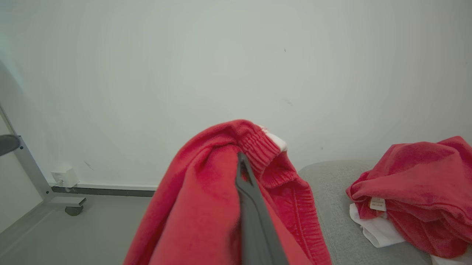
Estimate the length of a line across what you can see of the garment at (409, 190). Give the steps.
Actual size ≈ 12.4 cm
Edge pixels: (409, 144), (409, 241)
Size in pixels = 241 - 144 = 97 px
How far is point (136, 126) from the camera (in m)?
0.701
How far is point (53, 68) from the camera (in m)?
0.633
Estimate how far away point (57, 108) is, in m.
0.705
